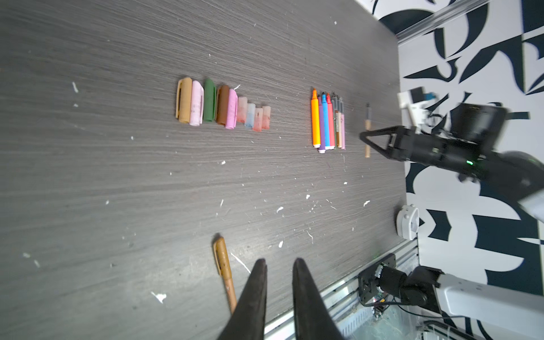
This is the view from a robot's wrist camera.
Guess how far the point at 299,156 is from the lens. No need to be exact.
0.39 metres.

Looking at this photo, is the point at 431,229 farther from the camera than the point at 306,212?
Yes.

Let me know the depth of the point at 85,44. No need to be exact.
0.21 metres.

Please tell me whether the point at 251,75 or the point at 126,330 is farther from the camera.
The point at 251,75.

Depth of the point at 176,53 from the viewer? No need to be exact.
0.26 metres.

Tell me how far it is between the point at 85,44 and the point at 251,75. No need to be exact.
0.21 metres.

